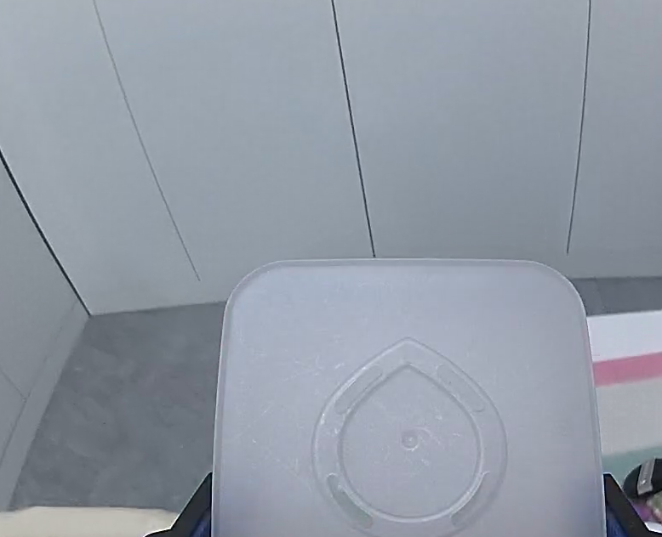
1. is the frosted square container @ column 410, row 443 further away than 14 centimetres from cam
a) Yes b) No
b
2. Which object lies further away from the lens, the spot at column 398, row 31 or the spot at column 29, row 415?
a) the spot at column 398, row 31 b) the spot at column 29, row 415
b
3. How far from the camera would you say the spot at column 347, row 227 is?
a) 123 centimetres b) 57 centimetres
a
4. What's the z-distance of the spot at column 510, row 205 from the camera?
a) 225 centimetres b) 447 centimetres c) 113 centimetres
c
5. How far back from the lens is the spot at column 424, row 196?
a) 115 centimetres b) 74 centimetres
a
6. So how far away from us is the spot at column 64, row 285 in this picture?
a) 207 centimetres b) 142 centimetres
b
